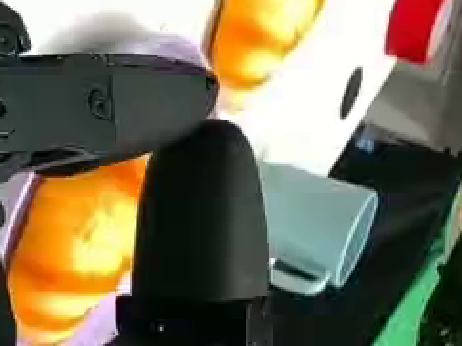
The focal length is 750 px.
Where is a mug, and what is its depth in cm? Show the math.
Position in the image: (319, 218)
Endpoints: (288, 289), (321, 176)
Span in pixels = √((321 - 288)² + (289 - 176)²) = 118 px
True span ≈ 9.1 cm
Depth = focal length · true span / span in pixels = 750 · 9.1 / 118 = 57.8 cm
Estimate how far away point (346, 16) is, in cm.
64.9
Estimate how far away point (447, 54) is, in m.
1.91
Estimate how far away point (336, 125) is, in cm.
75.6
